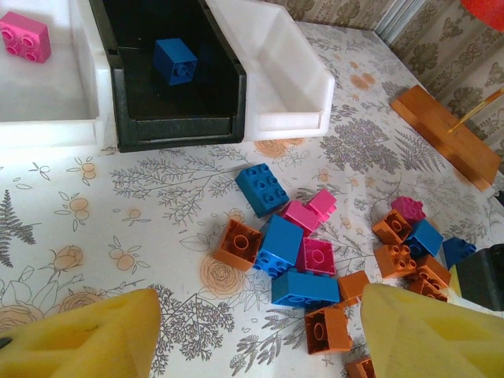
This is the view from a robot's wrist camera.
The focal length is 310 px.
Forward distance along the gripper's pointing direction, fingertips to the small blue rectangular plastic brick at [264, 194]? 19.9 cm
How much should the hand move in the plane perpendicular to the gripper's axis to point right at the pink lego at [25, 35]? 21.0 cm to the left / 7.7 cm up
In order to align with the blue lego at [294, 289], should the arm translate left or right? Right
The small blue rectangular plastic brick at [264, 194] sideways from the fingers: how far? 0.7 cm to the right
So how far away from us is the pink lego at [25, 35] in this picture? 27.5 cm
